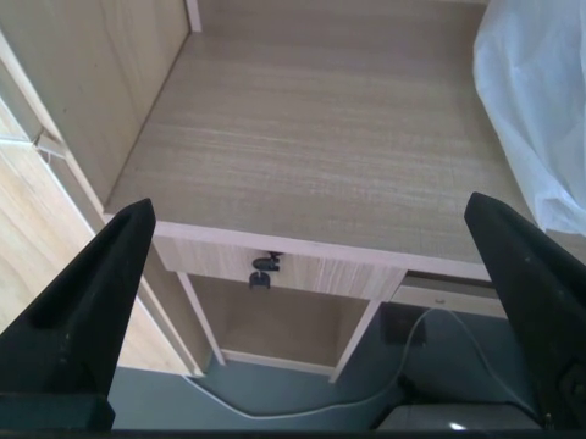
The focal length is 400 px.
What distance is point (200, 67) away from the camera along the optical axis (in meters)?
0.509

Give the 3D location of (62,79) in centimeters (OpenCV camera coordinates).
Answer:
(-17.4, -10.6, 29.4)

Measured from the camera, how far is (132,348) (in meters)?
0.766

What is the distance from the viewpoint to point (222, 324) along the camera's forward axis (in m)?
0.861

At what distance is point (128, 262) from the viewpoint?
0.348 ft

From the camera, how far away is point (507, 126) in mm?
411

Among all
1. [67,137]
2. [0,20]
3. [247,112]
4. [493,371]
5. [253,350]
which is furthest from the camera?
[493,371]

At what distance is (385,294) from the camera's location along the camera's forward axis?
0.475 metres

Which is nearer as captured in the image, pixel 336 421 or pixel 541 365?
pixel 541 365

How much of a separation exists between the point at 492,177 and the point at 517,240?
1.172 feet

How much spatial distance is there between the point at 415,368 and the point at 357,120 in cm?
72.8

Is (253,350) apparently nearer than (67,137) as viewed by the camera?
No

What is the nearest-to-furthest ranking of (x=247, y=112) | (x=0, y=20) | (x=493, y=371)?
(x=0, y=20) < (x=247, y=112) < (x=493, y=371)

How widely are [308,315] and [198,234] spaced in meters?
0.598

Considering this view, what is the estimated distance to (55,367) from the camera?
2.78 inches

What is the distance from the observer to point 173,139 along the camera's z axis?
1.426 ft

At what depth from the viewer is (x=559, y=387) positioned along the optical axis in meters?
0.089

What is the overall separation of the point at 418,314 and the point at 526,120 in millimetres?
756

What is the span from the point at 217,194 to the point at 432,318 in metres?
0.837

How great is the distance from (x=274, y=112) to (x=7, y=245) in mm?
336

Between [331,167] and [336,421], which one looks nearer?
[331,167]

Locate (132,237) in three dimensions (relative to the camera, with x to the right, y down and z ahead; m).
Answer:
(-0.045, 0.005, 0.109)

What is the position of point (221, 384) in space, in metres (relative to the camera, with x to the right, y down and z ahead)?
(-0.169, 0.394, 0.937)
